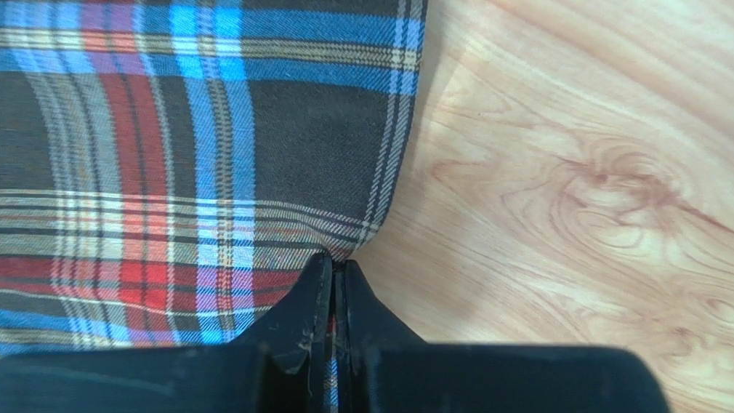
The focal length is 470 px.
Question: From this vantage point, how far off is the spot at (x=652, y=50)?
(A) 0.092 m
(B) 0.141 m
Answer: B

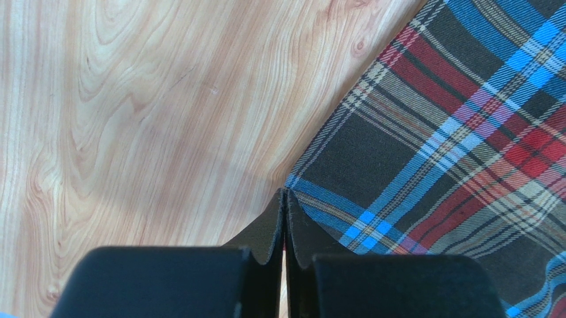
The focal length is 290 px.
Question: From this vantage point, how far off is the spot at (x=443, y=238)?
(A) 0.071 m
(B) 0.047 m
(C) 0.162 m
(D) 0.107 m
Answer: C

